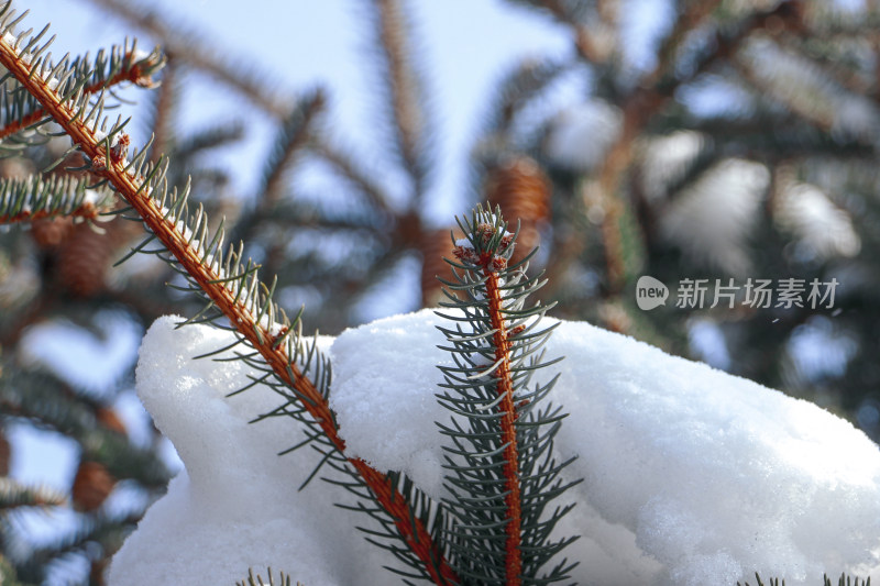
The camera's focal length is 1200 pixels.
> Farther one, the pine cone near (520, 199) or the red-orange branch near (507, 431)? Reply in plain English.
Of the pine cone near (520, 199) and the red-orange branch near (507, 431), the more remote from the camera is the pine cone.
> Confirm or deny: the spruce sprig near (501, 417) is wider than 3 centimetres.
Yes.
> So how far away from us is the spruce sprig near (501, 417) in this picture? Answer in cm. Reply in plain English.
Looking through the camera, the spruce sprig near (501, 417) is about 39.8 centimetres away.
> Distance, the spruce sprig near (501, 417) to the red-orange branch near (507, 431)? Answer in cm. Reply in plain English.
Measured in 3D, the distance from the spruce sprig near (501, 417) to the red-orange branch near (507, 431) is 0.7 centimetres.
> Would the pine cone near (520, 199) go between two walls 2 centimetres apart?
No.
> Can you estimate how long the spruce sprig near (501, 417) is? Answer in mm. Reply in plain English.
The span of the spruce sprig near (501, 417) along its longest direction is 126 millimetres.
